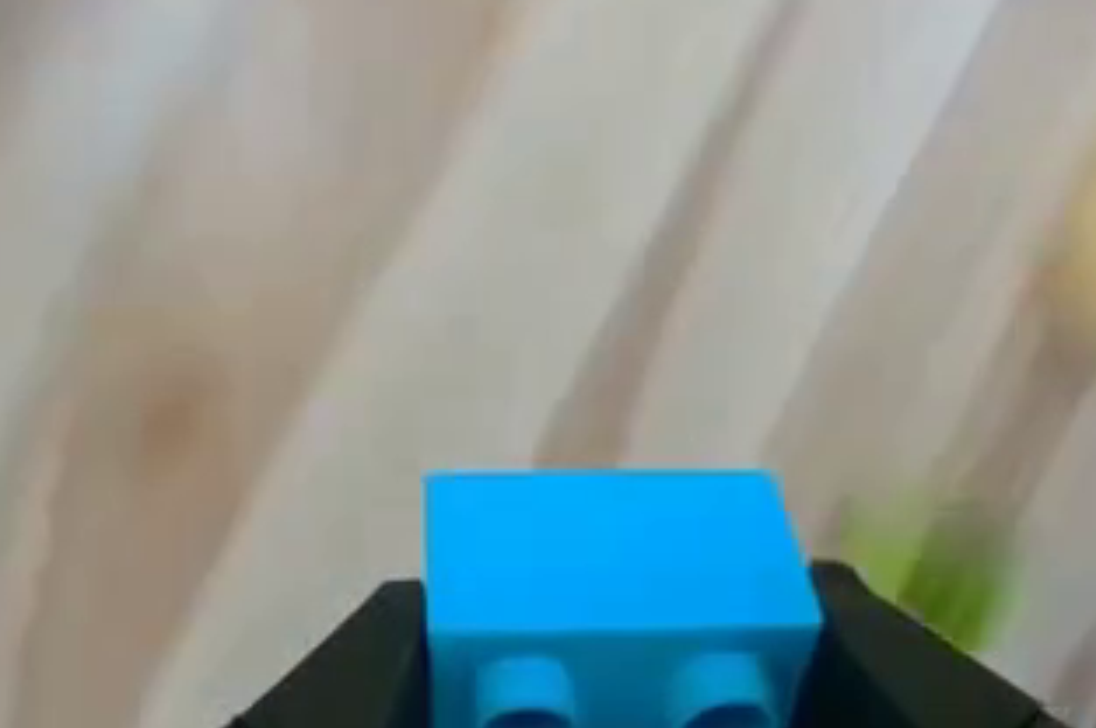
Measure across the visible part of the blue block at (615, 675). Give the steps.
Physical size: about 2.9 cm
Edge pixels: (432, 675), (803, 675)
Apparent size = 803 - 432 = 371 px
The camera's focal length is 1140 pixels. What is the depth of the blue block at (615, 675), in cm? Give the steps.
Depth = focal length * physical size / apparent size = 1140 * 2.9 / 371 = 8.9 cm
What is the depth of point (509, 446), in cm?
21.2
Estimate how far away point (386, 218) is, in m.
0.194
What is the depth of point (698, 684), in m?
0.086
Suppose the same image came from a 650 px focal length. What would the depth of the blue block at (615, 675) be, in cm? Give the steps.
Depth = focal length * physical size / apparent size = 650 * 2.9 / 371 = 5.1 cm
